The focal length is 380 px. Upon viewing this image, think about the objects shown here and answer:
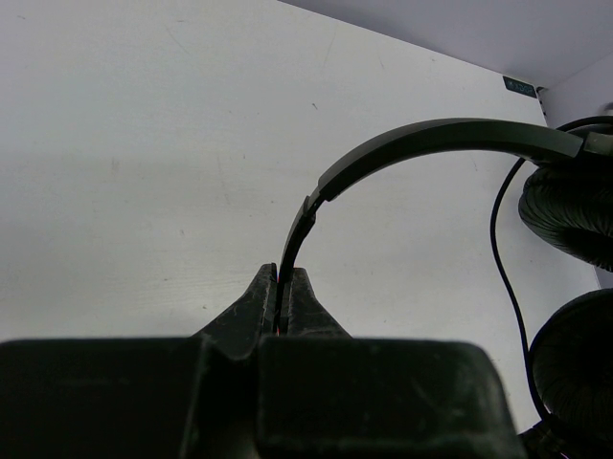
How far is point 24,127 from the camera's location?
35.1 centimetres

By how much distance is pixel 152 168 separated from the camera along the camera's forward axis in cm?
39.6

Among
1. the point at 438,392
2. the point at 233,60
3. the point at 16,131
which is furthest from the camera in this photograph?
the point at 233,60

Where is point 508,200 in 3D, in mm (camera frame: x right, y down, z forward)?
(370, -58, 662)

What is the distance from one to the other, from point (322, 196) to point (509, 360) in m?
0.57

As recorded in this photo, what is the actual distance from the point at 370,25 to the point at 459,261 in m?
0.41

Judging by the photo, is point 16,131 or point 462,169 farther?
point 462,169

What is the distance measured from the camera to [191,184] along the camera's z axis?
41.0 centimetres

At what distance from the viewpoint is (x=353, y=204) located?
0.50m

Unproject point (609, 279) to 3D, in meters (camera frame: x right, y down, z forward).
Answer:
(0.621, 0.093, 0.744)

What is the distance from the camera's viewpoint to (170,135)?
16.30 inches

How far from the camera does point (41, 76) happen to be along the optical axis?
370mm

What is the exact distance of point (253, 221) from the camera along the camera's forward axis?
0.43 meters

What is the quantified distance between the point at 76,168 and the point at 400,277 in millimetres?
400

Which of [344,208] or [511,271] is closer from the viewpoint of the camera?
[344,208]

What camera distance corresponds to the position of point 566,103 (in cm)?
83.6

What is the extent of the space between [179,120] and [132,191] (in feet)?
0.33

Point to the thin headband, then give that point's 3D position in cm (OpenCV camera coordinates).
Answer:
[431, 140], at (3.8, -2.7, 10.9)
